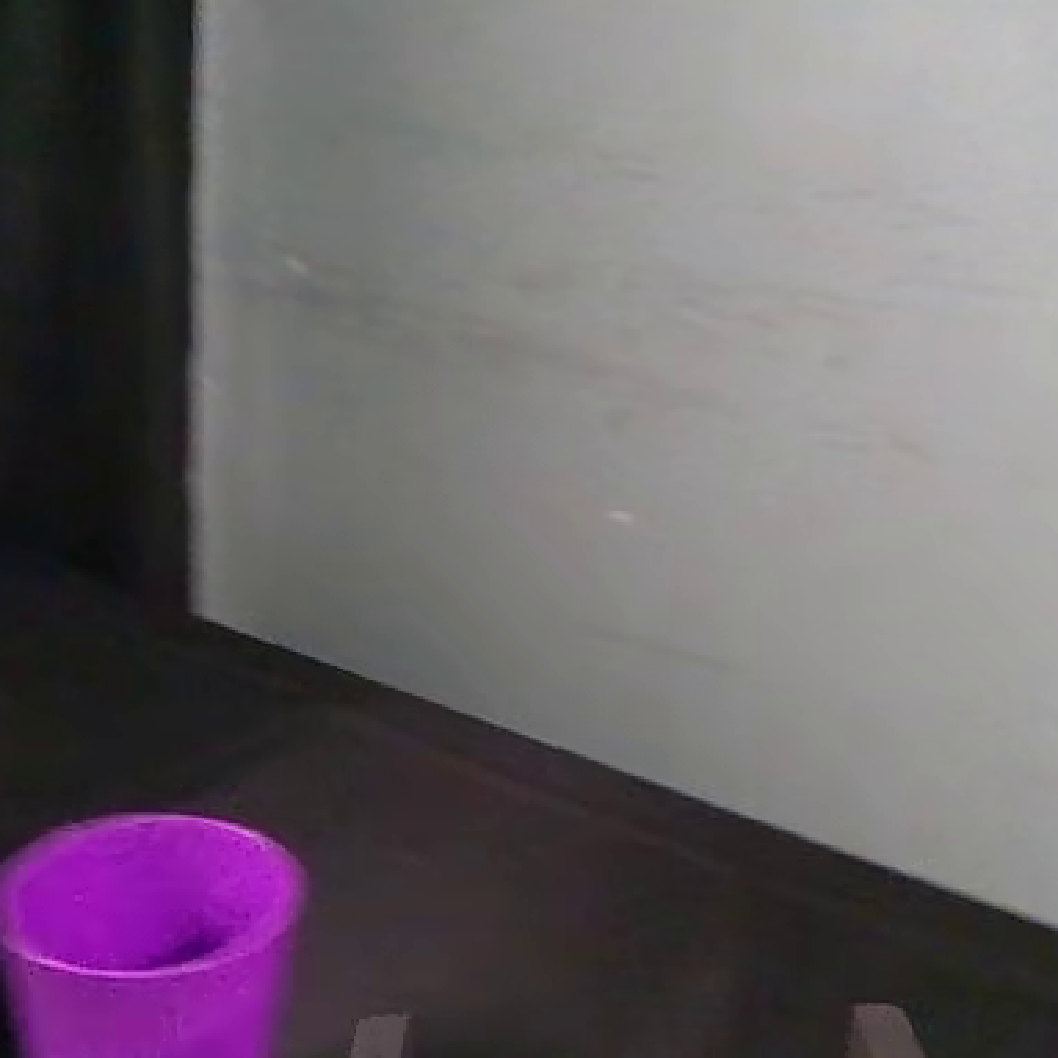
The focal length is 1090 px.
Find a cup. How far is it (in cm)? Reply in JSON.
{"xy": [145, 926], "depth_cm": 28.3}
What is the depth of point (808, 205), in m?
0.690
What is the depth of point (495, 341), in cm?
81.6
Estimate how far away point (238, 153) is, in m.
0.884
